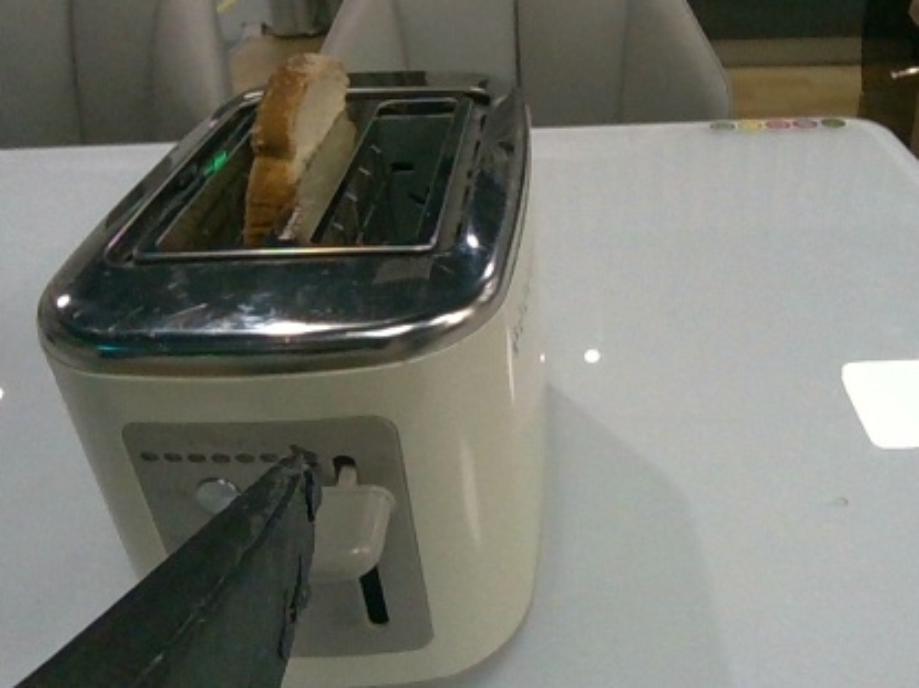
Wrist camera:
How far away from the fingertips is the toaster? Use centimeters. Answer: Close to 16.7 centimetres.
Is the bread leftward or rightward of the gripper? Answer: Confirmed: left.
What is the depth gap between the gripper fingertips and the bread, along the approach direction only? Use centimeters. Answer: 25.3 centimetres more.
